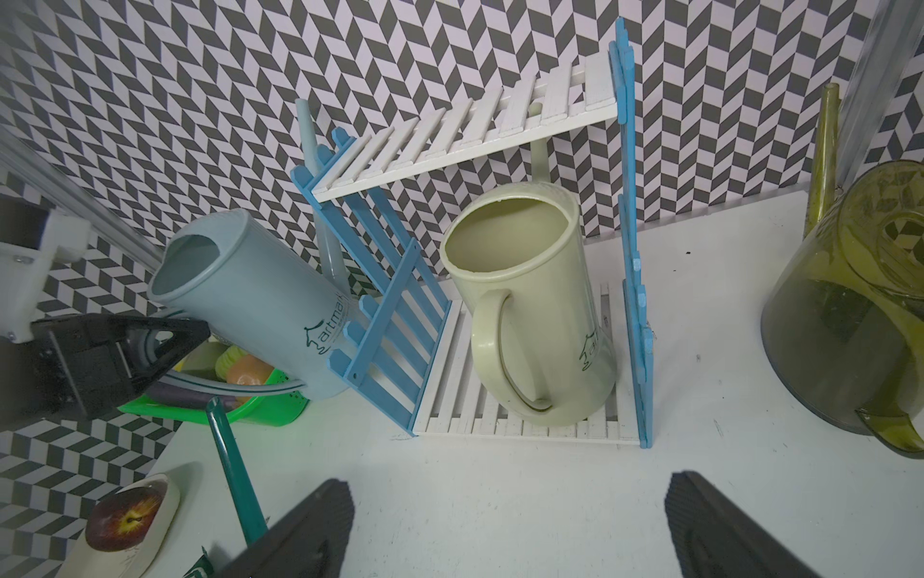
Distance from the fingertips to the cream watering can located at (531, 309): 153 millimetres.
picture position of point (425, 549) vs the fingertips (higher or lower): Lower.
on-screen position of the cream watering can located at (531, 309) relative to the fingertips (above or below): Above.
